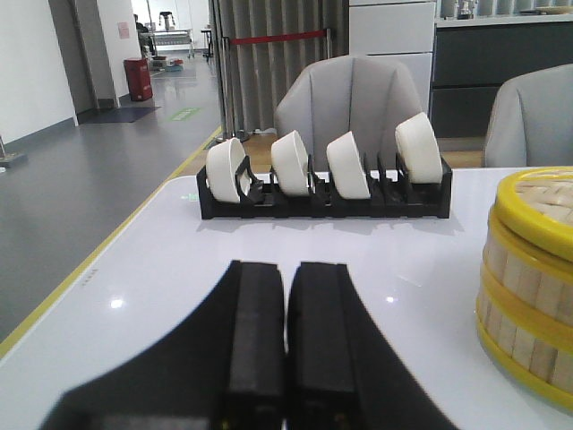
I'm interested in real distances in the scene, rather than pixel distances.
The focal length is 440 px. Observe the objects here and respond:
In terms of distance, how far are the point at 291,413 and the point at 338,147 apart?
640 millimetres

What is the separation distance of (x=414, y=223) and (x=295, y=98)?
917mm

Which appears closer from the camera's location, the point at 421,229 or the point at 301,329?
the point at 301,329

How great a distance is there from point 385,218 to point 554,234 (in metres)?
0.376

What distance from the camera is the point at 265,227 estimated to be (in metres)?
0.701

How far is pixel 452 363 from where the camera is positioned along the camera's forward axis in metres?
0.418

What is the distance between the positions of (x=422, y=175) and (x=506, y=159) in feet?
1.244

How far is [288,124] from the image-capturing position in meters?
1.498

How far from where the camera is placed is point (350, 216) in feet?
2.337

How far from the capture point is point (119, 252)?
651 millimetres

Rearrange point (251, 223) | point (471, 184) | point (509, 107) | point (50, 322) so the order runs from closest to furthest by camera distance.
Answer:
point (50, 322) → point (251, 223) → point (471, 184) → point (509, 107)

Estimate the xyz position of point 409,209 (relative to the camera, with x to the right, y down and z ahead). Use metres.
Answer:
(0.194, 0.022, 0.697)

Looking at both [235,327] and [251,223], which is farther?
[251,223]

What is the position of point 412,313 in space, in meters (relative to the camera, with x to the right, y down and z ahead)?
(0.138, 0.131, 0.487)

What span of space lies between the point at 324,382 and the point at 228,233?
2.035 feet

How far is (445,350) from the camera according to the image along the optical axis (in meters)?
0.433

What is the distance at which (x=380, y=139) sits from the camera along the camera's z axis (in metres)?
1.498

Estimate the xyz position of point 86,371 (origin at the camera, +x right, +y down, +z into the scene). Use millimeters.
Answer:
(-196, 172, 432)

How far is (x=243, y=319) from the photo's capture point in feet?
0.300

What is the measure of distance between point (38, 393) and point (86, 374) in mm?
42

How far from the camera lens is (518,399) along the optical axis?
37.5 centimetres

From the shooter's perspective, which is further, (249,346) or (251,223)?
(251,223)

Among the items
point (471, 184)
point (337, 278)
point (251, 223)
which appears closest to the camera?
point (337, 278)
